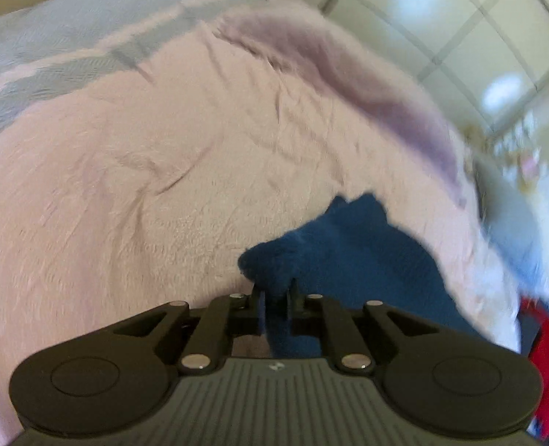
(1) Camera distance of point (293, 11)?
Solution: The camera is 48 centimeters from point (293, 11).
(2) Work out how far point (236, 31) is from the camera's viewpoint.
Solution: 44 centimeters.
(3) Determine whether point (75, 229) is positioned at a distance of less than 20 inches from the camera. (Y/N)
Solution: Y
